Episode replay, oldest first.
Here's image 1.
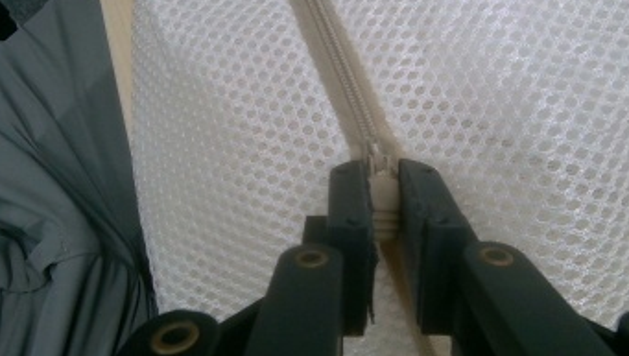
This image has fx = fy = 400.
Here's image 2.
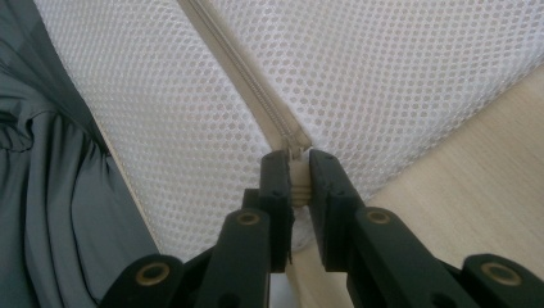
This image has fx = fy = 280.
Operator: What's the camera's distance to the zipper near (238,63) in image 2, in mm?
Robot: 119 mm.
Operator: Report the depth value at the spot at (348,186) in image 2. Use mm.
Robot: That's 78 mm.
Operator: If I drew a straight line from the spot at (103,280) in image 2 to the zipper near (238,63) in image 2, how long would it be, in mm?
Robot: Around 185 mm, point to point.
